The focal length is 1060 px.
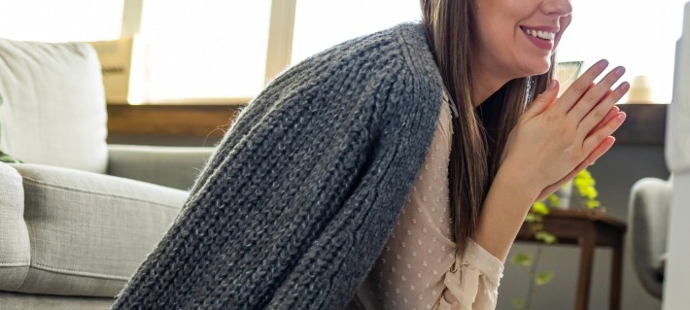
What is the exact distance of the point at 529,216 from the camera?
2721mm

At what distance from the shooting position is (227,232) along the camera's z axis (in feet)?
3.38

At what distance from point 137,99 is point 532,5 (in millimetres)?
2768

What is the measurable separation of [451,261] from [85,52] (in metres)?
1.93

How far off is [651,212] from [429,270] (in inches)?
62.4

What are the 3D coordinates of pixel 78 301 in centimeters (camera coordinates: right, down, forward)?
(-47, 26, 185)

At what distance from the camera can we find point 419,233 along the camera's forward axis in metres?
1.09

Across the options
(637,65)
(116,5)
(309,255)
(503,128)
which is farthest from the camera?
(116,5)

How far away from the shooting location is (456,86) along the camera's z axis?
1.17 m

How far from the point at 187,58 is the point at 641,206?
1902 mm

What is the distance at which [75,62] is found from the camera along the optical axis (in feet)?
8.98

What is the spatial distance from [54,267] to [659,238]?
1.49 m

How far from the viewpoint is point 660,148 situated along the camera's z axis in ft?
10.3

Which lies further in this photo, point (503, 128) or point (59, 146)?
point (59, 146)

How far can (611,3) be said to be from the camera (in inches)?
129

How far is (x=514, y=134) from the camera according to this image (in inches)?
44.9

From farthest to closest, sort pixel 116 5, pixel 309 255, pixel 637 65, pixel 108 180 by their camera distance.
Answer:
pixel 116 5, pixel 637 65, pixel 108 180, pixel 309 255

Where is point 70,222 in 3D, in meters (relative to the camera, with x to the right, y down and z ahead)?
(-0.46, 0.11, 1.77)

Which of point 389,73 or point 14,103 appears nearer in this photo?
point 389,73

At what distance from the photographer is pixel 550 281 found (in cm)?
315

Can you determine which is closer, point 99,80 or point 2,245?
point 2,245

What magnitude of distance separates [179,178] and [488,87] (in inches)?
49.3

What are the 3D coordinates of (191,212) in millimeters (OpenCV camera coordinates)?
(-152, 57, 1047)
